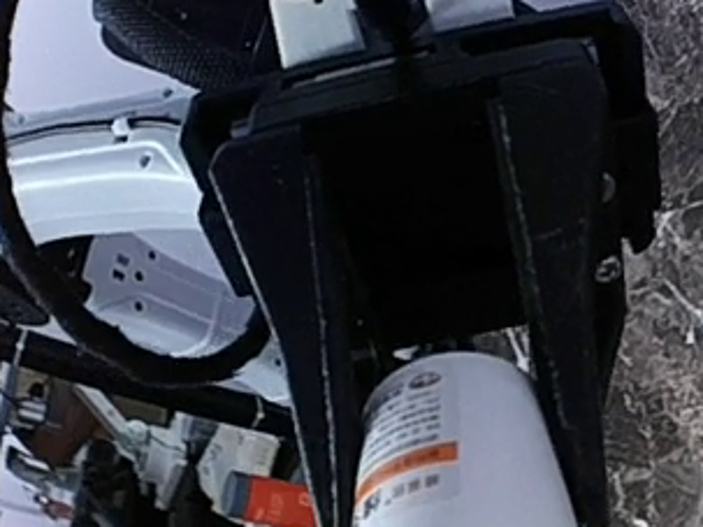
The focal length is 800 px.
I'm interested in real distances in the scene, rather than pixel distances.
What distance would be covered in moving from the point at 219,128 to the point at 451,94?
55 mm

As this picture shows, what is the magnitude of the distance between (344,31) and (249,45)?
69 mm

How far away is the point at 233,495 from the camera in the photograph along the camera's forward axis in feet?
2.658

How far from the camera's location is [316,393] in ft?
0.410

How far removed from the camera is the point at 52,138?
35.0cm

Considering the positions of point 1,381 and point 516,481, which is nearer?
point 516,481

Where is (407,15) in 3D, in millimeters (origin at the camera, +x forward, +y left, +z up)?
(153, -10, 49)

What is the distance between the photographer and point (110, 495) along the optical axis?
371.7 cm

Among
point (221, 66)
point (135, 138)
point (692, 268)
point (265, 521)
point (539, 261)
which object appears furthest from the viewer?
point (265, 521)

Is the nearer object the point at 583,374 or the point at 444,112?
the point at 583,374

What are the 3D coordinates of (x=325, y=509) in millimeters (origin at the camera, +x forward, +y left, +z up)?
(118, 4, -37)

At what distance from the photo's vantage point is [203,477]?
106.1 cm

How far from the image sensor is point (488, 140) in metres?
0.150

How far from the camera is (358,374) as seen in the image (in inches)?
5.07

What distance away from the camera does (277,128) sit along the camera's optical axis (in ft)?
0.497

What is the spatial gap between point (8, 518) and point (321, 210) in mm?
3906

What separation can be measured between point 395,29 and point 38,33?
1.950 ft

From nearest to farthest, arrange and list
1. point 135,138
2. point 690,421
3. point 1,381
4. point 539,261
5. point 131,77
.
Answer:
point 539,261, point 135,138, point 690,421, point 131,77, point 1,381

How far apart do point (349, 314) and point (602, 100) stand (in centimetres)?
5.9

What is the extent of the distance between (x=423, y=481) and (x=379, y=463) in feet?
0.037

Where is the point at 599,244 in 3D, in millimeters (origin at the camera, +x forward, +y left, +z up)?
(126, -41, 3)

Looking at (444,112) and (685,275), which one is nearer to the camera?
(444,112)

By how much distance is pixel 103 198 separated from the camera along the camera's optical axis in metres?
0.340
